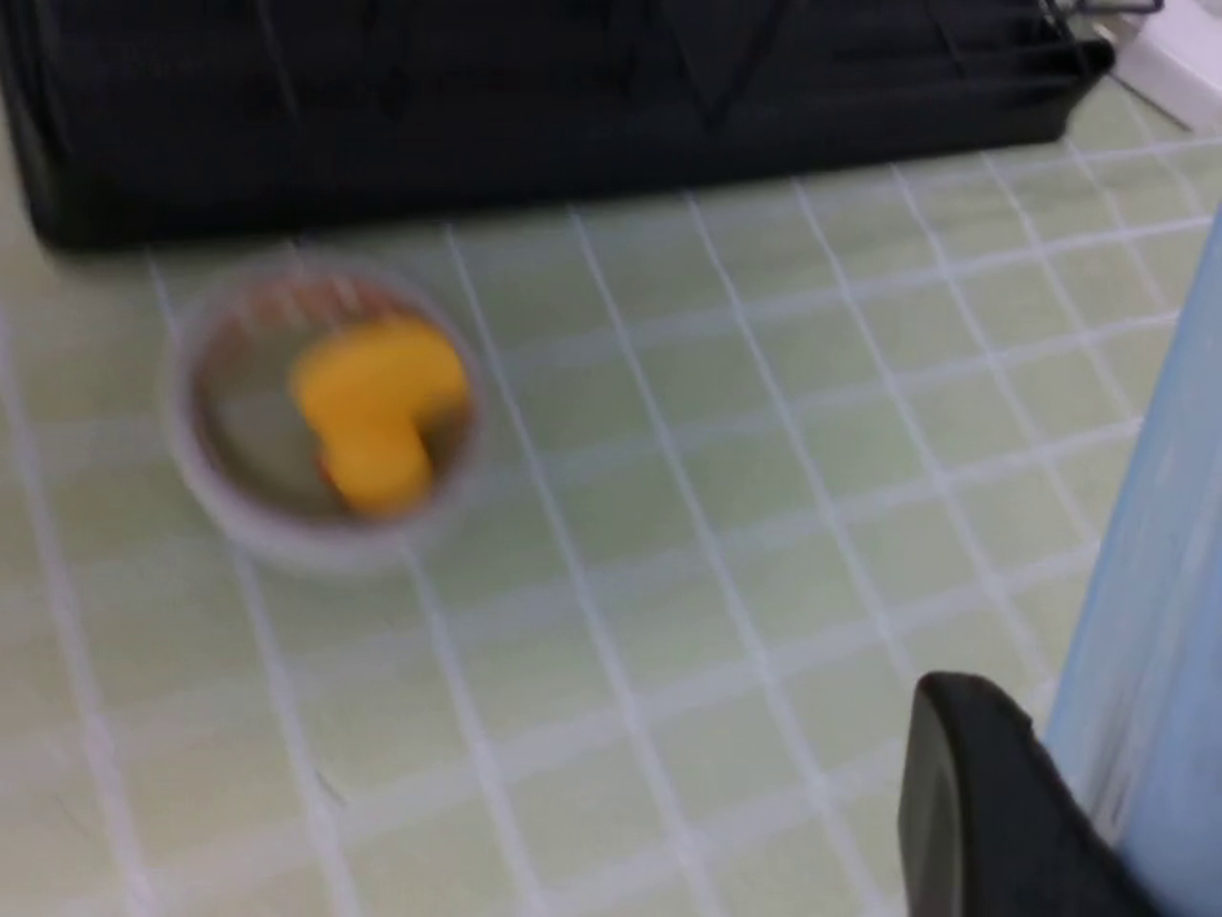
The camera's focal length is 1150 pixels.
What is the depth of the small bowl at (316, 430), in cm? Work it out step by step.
Real size ≈ 10.5 cm
Opposite edges: (322, 253), (322, 574)
Size in the image = 574 − 253 = 321 px
Depth = focal length × real size / size in the image = 1150 × 10.5 / 321 = 37.6 cm
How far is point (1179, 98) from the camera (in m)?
0.59
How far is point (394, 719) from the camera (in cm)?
33.9
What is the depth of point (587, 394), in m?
0.41
